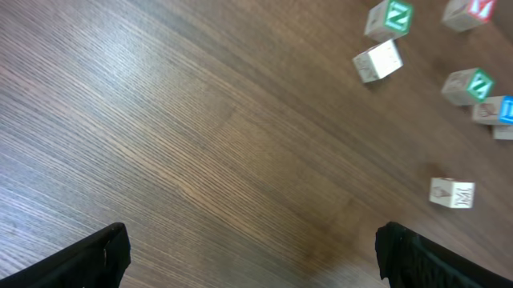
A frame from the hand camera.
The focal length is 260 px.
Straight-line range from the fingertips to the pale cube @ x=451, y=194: 30 centimeters.
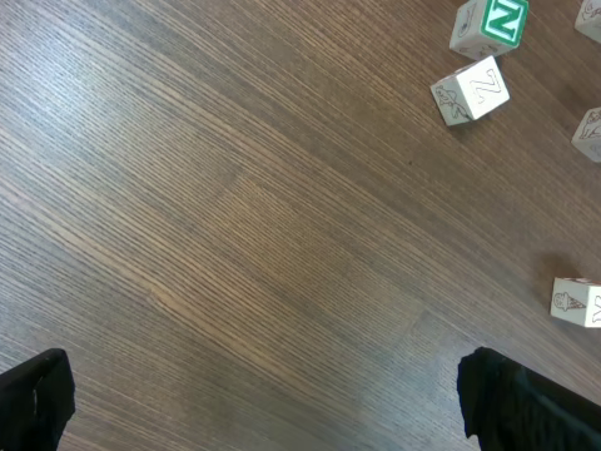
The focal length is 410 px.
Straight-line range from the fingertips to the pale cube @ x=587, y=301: 29 centimeters.
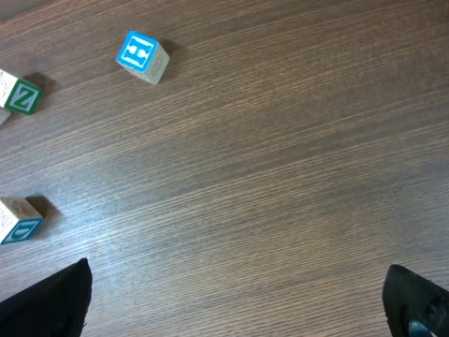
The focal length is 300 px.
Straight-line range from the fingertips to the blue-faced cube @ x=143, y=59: 22 centimeters.
